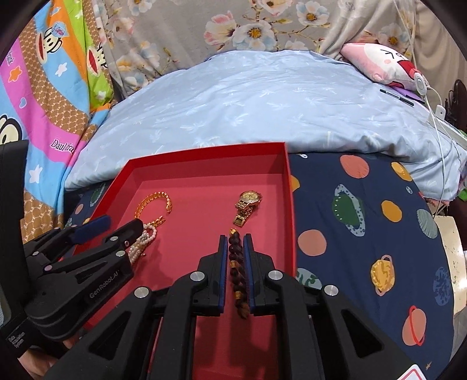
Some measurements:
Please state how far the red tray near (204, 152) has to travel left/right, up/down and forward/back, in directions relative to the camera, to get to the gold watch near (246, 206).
right by 52 millimetres, down by 67 millimetres, back by 36 millimetres
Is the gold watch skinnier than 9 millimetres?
no
